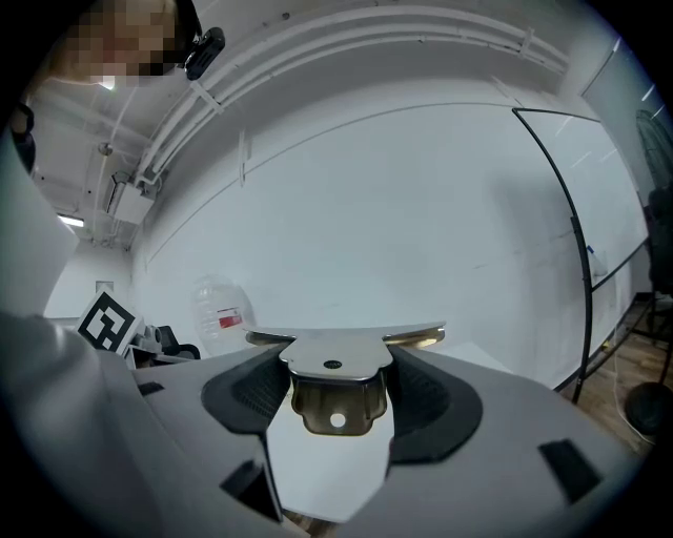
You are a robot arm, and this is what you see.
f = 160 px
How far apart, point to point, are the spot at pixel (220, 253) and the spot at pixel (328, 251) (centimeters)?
~89.0 cm.
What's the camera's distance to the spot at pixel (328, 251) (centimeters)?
~81.8 cm.
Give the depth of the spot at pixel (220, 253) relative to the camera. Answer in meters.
~1.058 m.
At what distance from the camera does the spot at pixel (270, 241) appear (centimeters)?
~92.4 cm.
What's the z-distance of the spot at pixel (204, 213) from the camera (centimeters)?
~118.0 cm.
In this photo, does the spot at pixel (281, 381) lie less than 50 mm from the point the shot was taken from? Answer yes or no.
No.
